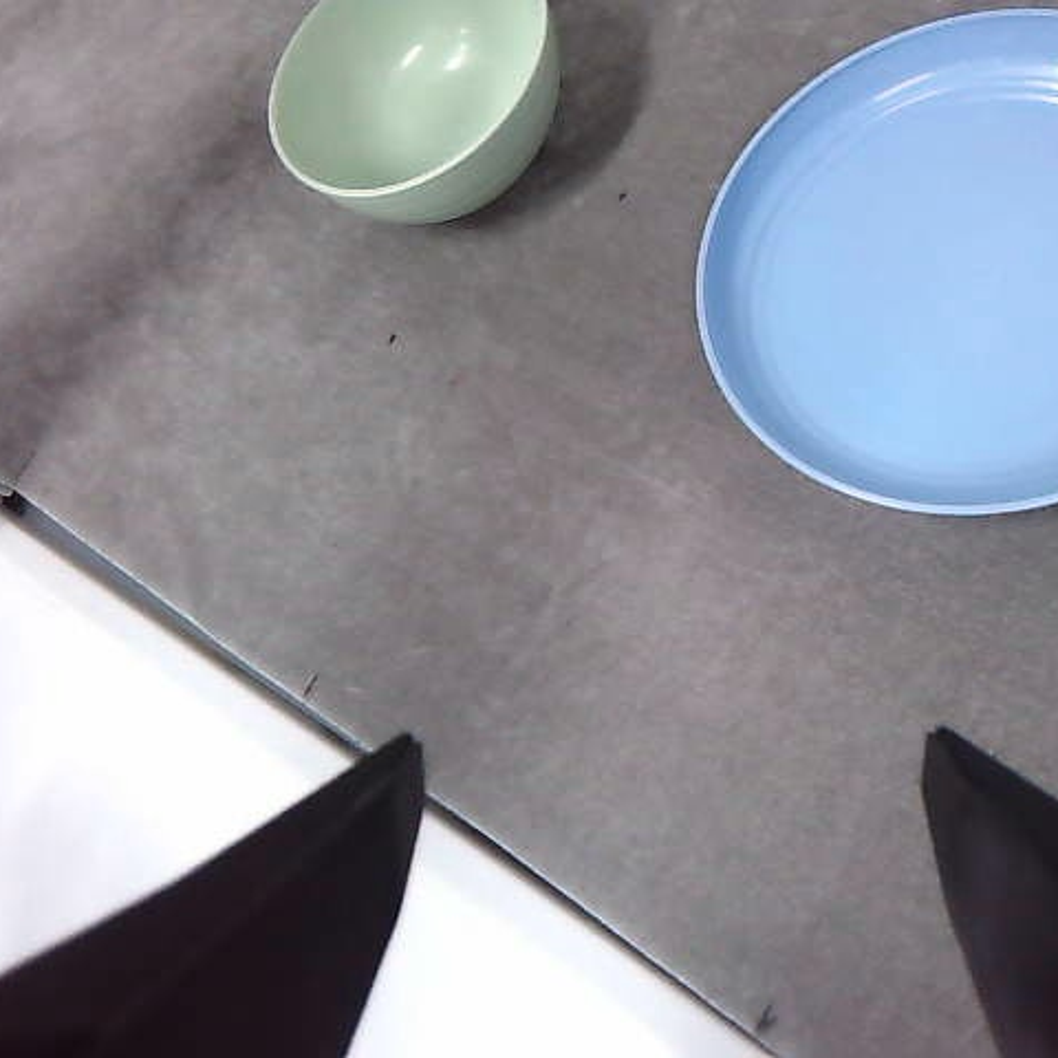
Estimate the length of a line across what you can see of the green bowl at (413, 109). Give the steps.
True size ≈ 13.1 cm
Opposite edges: (270, 111), (552, 111)
Size in pixels = 552 − 270 = 282 px
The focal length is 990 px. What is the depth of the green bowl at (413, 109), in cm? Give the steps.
Distance = focal length × true size ÷ size in pixels = 990 × 13.1 ÷ 282 = 46.0 cm
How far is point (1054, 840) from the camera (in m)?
0.09
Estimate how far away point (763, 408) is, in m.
0.37
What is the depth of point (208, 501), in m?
0.46
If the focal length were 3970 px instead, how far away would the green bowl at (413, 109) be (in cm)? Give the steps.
Distance = focal length × true size ÷ size in pixels = 3970 × 13.1 ÷ 282 = 184.4 cm
